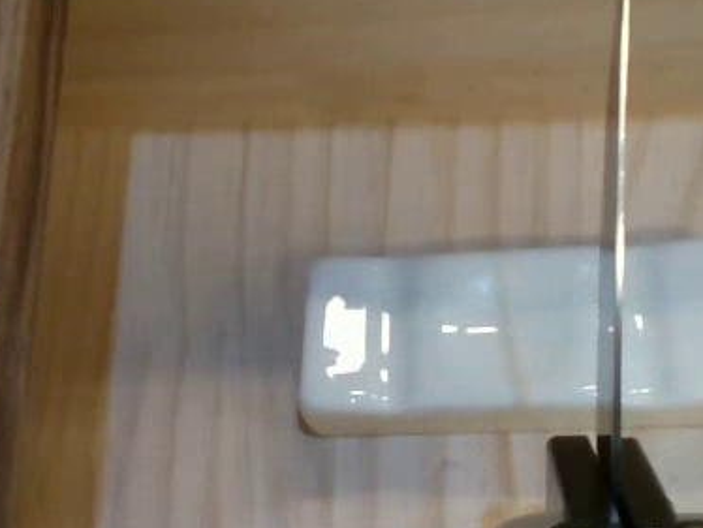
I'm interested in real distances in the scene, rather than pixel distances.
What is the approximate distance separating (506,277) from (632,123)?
6.1cm

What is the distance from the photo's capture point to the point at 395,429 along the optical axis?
30.1 centimetres

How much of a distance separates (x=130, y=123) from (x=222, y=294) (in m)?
0.058

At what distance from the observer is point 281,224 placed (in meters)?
0.334

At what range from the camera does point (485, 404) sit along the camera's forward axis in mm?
290

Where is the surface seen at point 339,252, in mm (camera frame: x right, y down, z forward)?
(-4, -3, 329)

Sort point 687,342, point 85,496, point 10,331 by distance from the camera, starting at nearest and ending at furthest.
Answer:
point 10,331, point 687,342, point 85,496

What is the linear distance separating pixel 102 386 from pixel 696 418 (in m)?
0.165

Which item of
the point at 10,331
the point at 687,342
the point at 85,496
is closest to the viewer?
the point at 10,331

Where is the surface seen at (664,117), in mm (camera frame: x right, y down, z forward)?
(87, -41, 317)

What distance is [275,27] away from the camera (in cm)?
28.2

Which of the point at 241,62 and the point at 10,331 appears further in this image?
the point at 241,62

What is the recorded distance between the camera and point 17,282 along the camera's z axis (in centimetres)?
21.0

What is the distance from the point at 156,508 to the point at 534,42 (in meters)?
0.161

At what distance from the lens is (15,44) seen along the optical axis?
0.221 m

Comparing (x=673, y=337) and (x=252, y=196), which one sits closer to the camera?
(x=673, y=337)

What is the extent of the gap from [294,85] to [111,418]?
0.351ft

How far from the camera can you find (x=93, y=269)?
13.40 inches

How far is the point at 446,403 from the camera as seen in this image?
291mm

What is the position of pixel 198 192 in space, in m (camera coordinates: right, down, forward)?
(-0.045, -0.021, 0.341)

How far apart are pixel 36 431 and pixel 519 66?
0.169m

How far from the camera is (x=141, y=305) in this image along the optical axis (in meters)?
0.334

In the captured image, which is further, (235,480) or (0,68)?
(235,480)
